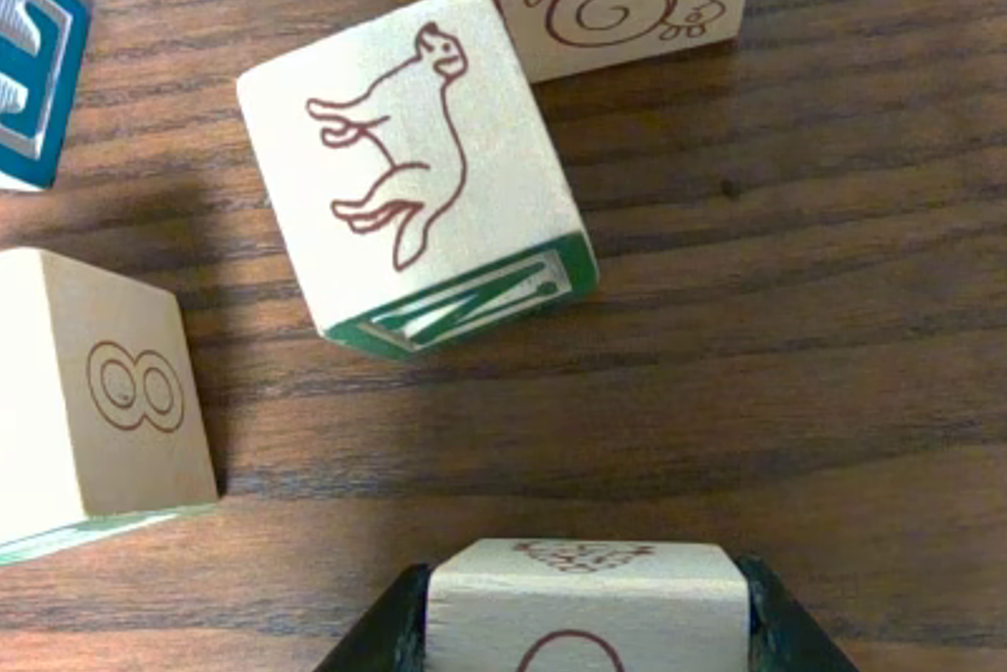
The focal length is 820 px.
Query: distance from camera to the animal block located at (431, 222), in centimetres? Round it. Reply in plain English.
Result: The camera sees the animal block located at (431, 222) at a depth of 8 centimetres.
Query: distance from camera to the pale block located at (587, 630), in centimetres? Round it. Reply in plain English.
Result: The camera sees the pale block located at (587, 630) at a depth of 8 centimetres.
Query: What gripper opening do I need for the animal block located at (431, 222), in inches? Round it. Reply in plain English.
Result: For the animal block located at (431, 222), the width is 1 inch.
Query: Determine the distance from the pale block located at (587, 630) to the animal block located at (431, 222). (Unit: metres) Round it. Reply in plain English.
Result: In the real scene, the pale block located at (587, 630) and the animal block located at (431, 222) are separated by 0.04 metres, point to point.
